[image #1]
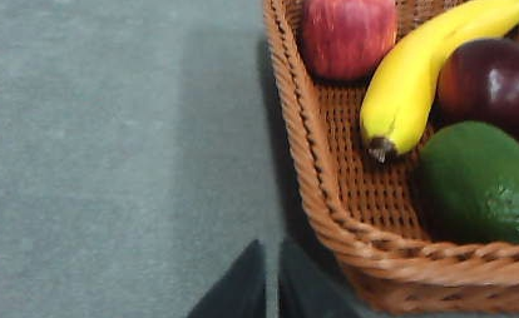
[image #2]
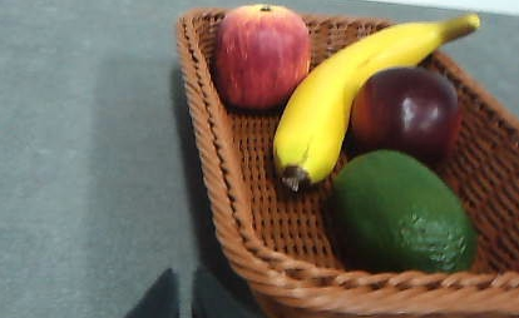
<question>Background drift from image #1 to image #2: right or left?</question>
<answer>left</answer>
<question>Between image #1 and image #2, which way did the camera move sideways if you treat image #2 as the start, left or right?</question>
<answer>left</answer>
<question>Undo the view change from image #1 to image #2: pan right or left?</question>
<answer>left</answer>
